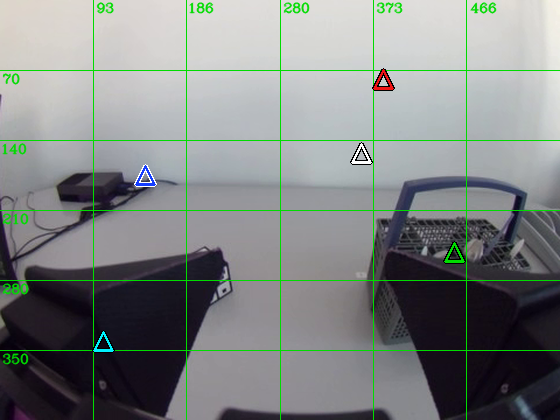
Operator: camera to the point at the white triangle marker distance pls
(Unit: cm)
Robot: approx. 73.0 cm
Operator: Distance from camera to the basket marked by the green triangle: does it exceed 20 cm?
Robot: yes
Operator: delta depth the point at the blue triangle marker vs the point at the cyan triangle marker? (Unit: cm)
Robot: approx. 75.4 cm
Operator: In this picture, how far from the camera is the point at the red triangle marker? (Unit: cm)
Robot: approx. 62.4 cm
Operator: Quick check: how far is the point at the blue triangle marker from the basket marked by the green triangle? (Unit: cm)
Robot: approx. 86.4 cm
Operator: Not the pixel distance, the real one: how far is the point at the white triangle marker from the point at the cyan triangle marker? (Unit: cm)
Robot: approx. 76.4 cm
